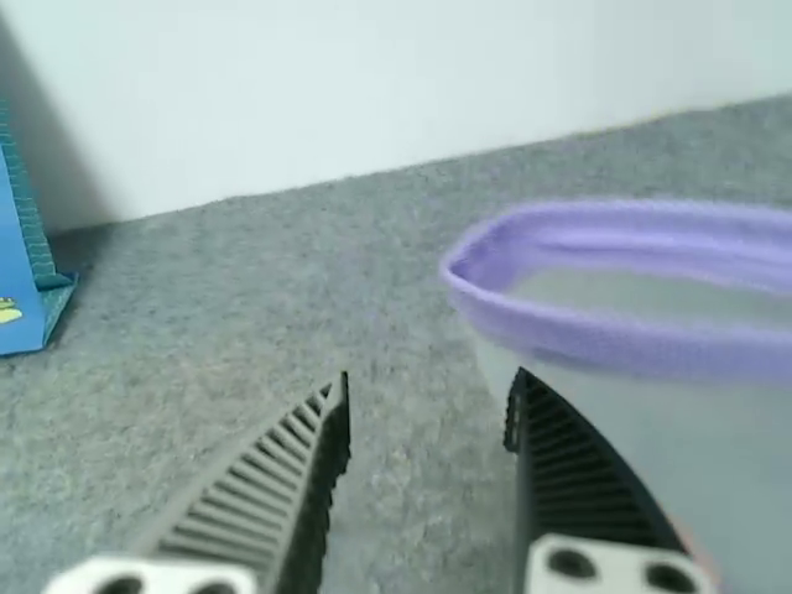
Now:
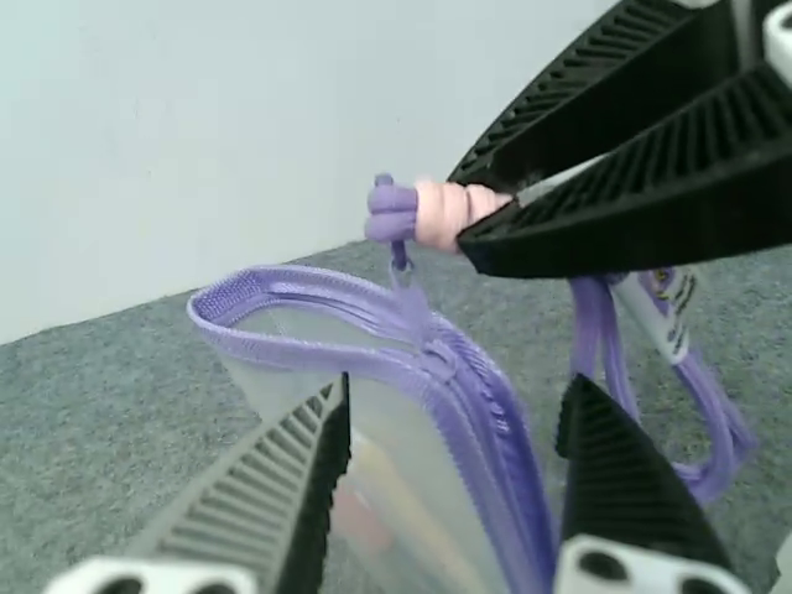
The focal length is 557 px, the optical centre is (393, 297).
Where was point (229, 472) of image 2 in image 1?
on the gripper
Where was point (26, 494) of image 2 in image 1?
[195, 385]
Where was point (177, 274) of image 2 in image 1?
[366, 153]
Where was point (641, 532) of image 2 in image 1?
on the gripper
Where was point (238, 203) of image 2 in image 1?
[445, 73]
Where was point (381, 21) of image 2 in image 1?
out of view
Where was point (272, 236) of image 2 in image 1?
[479, 119]
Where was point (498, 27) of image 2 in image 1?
out of view
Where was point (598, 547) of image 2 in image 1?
on the gripper
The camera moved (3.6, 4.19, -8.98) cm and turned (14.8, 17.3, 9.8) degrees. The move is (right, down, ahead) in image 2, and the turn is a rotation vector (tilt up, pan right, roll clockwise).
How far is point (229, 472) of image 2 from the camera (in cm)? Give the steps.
In image 1: it moves with the camera, so can't triangulate
Estimated depth: about 9.4 cm
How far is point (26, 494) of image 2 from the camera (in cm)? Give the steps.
In image 1: (195, 385)
Lens distortion: small
Corrected for the turn = (195, 385) rotated by (-14.8, -17.3, -9.8) degrees = (-19, 636)
Shift in y = 636 - 494 = 142 px
Pixels from centre = 636 - 297 = 339 px
Depth = (focal length * move down - pixels from centre * move ahead) / shift = (557 * 4.19 - 339 * (-8.98)) / 142 = (2333.83 - (-3044.22)) / 142 = 5378.05 / 142 = 37.9 cm
